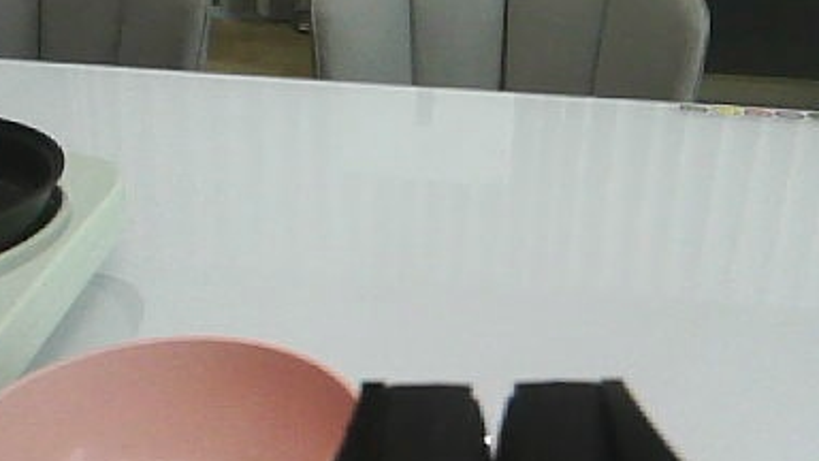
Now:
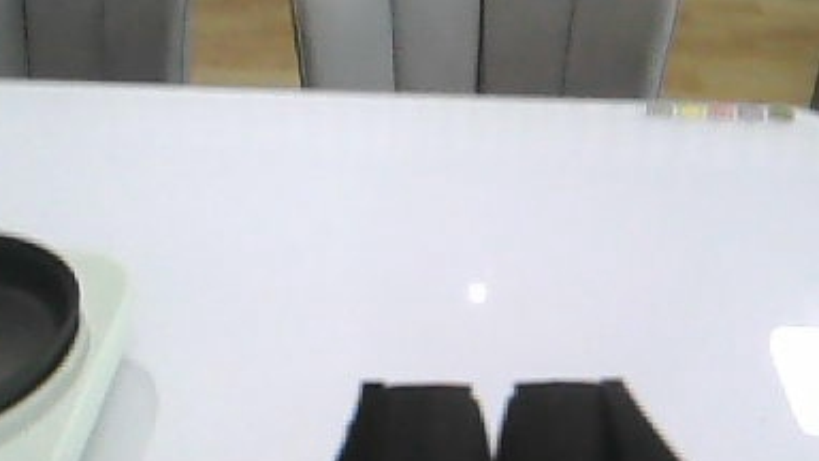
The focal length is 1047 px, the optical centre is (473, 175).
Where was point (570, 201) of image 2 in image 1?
[599, 171]
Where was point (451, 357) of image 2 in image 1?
[469, 289]
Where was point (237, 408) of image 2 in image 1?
[229, 319]
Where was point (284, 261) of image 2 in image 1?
[290, 202]
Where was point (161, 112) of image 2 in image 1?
[168, 82]
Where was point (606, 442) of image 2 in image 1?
on the gripper
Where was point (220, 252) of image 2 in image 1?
[221, 192]
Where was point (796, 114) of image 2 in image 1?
out of view
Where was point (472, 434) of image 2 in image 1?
on the gripper
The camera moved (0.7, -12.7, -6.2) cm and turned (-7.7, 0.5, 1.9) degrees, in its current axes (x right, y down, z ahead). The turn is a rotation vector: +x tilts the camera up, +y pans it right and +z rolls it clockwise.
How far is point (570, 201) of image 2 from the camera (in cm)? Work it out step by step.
Same point in image 1: (599, 171)
Lens distortion: small
Without the rotation = (599, 171) rotated by (7.7, -0.5, -1.9) degrees = (588, 25)
Disparity in y = 25 − 201 = -176 px
Pixels from centre = 25 − 175 = -150 px
Depth = (focal length × move down − pixels from centre × move ahead) ÷ disparity = (1047 × (-12.7) − (-150) × (-6.2)) ÷ (-176) = (-13296.9 − 930) ÷ (-176) = -14226.9 ÷ (-176) = 80.8 cm
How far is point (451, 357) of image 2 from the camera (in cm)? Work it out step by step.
Same point in image 1: (469, 289)
Lens distortion: small
Without the rotation = (469, 289) rotated by (7.7, -0.5, -1.9) degrees = (461, 148)
Disparity in y = 148 − 357 = -209 px
Pixels from centre = 148 − 175 = -27 px
Depth = (focal length × move down − pixels from centre × move ahead) ÷ disparity = (1047 × (-12.7) − (-27) × (-6.2)) ÷ (-209) = (-13296.9 − 167.4) ÷ (-209) = -13464.3 ÷ (-209) = 64.4 cm
